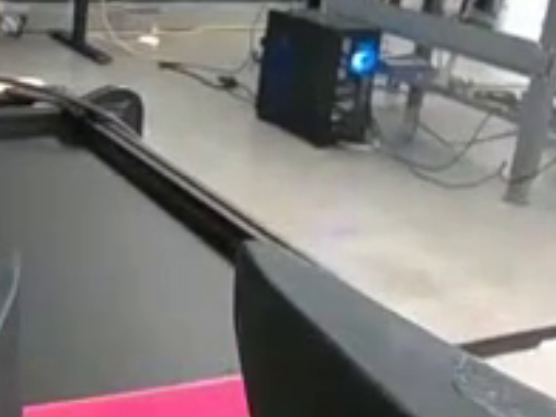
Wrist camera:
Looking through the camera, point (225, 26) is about 204 in away.
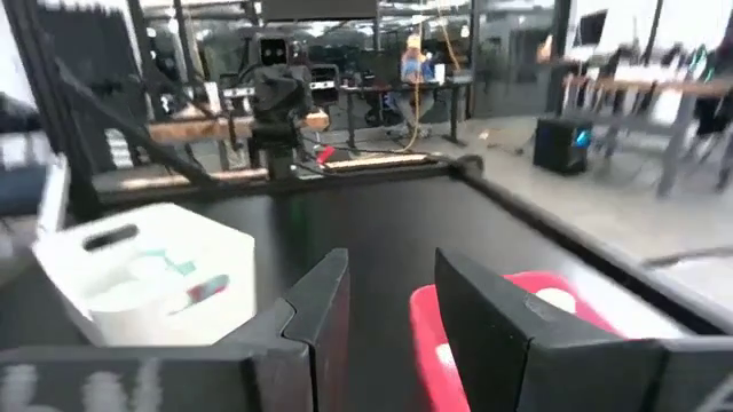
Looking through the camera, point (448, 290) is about 4 in away.
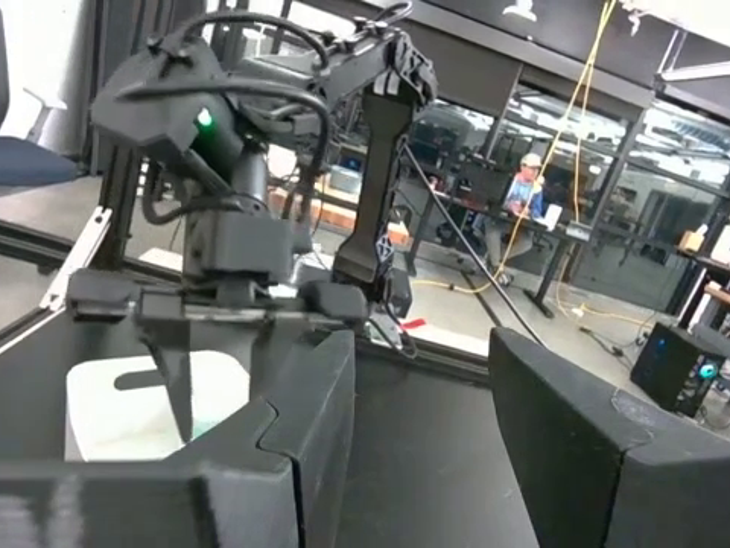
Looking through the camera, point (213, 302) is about 12 in away.
